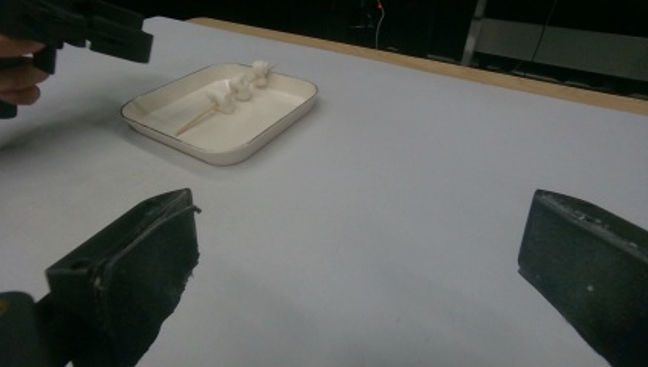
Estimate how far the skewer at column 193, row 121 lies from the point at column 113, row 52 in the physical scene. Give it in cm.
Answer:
8.3
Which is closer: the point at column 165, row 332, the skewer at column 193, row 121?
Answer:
point at column 165, row 332
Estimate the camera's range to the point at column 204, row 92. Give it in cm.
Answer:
37.4
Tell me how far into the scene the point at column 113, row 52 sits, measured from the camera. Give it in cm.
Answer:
27.3
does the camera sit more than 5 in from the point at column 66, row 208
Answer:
Yep
